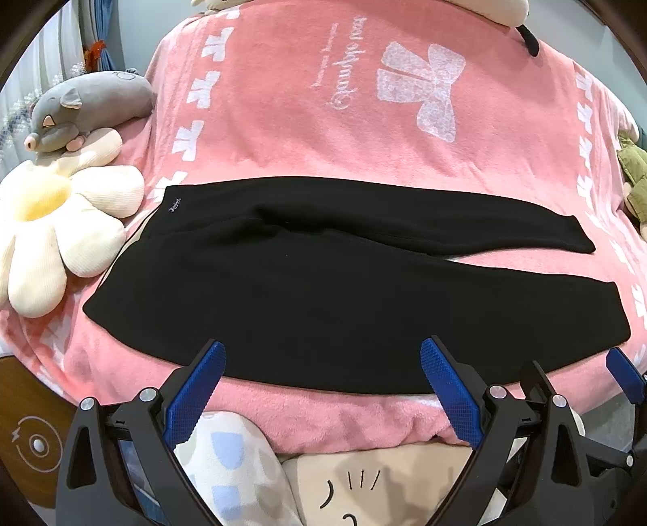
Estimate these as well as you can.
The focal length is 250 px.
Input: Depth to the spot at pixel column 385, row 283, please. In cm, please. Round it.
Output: 30
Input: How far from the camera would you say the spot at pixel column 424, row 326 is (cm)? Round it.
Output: 26
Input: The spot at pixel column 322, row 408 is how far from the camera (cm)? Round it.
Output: 24
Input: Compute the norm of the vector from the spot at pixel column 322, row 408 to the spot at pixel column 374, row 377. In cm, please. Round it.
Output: 6
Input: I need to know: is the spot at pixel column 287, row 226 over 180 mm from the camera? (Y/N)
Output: Y
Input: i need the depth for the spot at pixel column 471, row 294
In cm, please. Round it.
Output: 28
